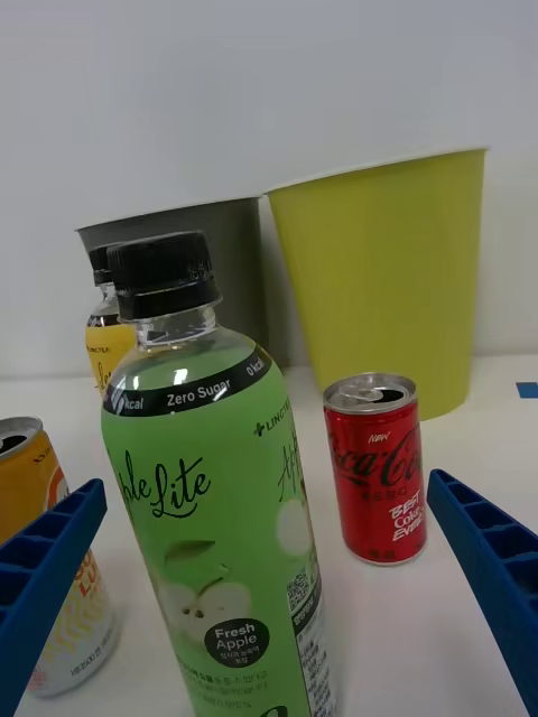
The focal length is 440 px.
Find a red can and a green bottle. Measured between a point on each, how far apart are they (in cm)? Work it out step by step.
Red can: pixel (374, 434), depth ≈ 22.9 cm
Green bottle: pixel (201, 441), depth ≈ 12.0 cm
Offset across the image ≈ 7.6 cm
Depth offset = 22.9 - 12.0 = 10.9 cm
Total distance = √(offset across the image² + depth offset²) = √(7.6² + 10.9²) = 13.3 cm
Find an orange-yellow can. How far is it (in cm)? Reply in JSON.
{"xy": [30, 476], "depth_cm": 19.6}
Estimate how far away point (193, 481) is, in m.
0.123
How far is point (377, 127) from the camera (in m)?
0.464
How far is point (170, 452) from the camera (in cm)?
12.1
